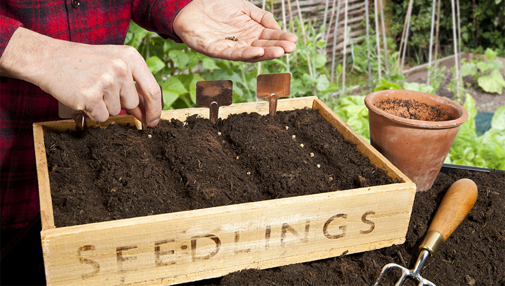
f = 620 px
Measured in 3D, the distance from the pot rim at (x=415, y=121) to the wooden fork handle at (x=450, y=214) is 4.9in.
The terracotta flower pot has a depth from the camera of 31.9in.
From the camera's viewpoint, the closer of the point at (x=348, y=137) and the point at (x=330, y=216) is the point at (x=330, y=216).
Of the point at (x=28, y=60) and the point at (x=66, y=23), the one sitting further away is the point at (x=66, y=23).
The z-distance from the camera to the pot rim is 31.4in.
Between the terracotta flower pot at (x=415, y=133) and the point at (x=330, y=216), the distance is 7.1in.
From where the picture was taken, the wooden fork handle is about 30.1in away.
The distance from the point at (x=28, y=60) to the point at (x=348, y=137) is 17.1in.
